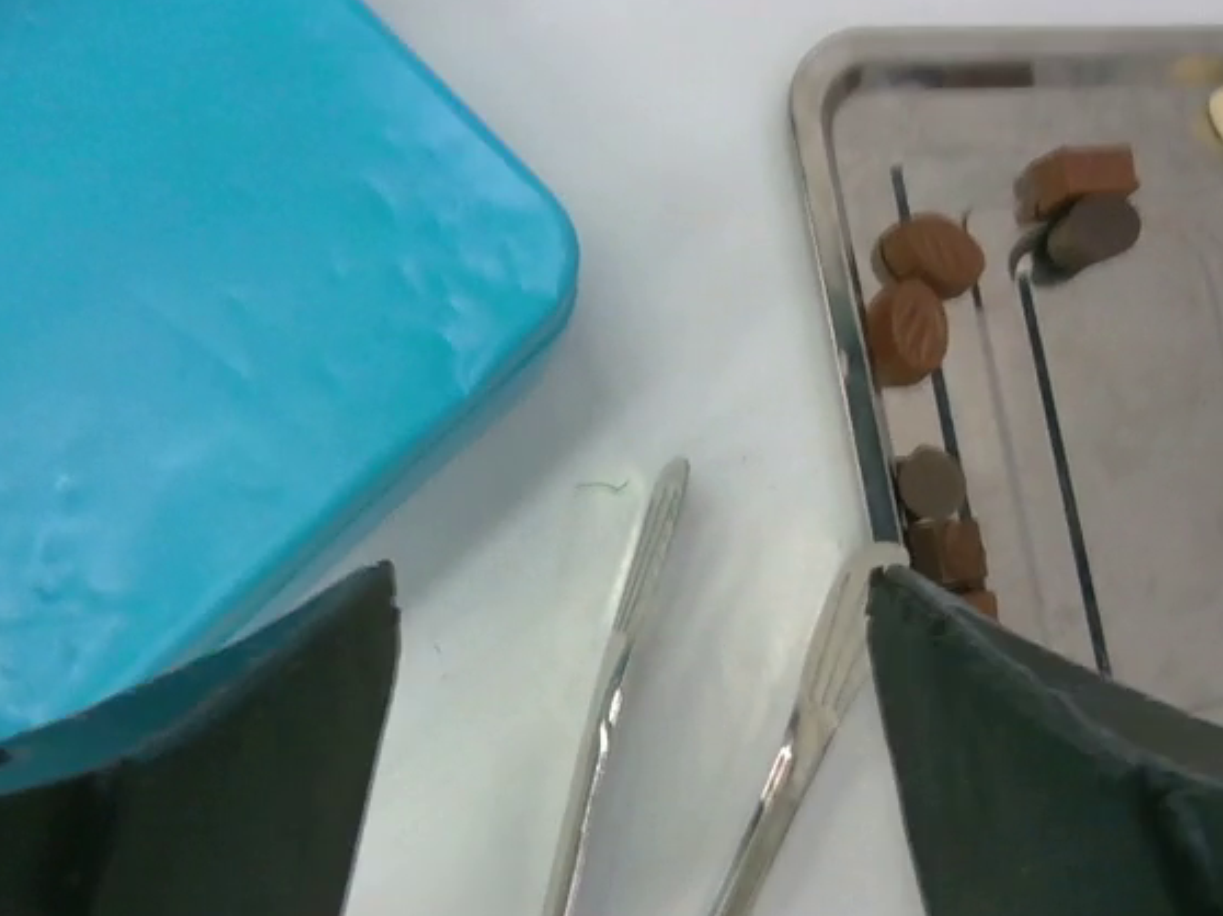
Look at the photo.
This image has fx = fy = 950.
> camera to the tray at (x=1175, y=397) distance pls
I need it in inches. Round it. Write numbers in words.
Fourteen inches
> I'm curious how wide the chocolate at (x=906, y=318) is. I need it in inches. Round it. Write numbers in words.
One inch
